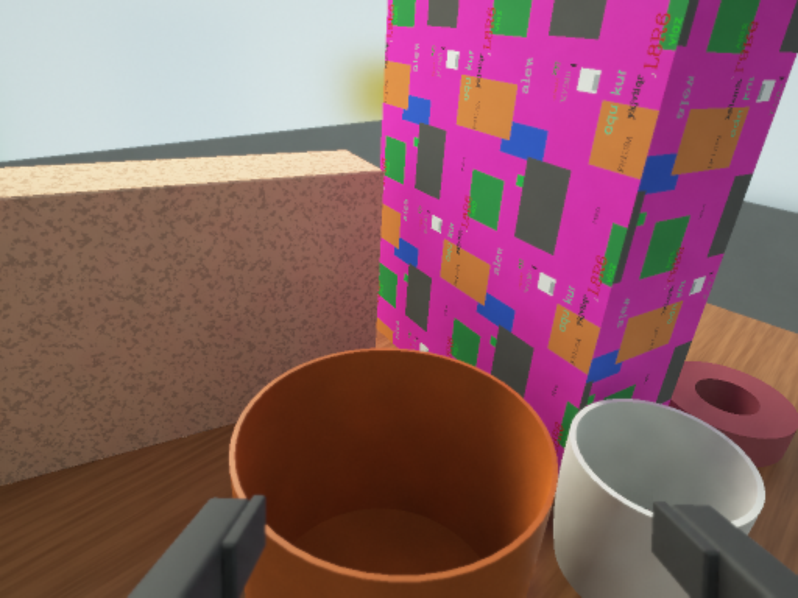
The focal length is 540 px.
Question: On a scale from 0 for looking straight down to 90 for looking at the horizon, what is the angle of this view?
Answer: Approximately 63 degrees

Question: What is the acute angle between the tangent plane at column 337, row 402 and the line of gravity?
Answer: Approximately 0 degrees

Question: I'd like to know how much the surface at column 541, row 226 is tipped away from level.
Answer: Approximately 90 degrees

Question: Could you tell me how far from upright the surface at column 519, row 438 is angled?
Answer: Approximately 0 degrees

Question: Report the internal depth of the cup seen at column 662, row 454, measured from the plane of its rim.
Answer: Approximately 50 mm

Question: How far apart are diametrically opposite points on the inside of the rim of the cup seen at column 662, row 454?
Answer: Approximately 60 mm

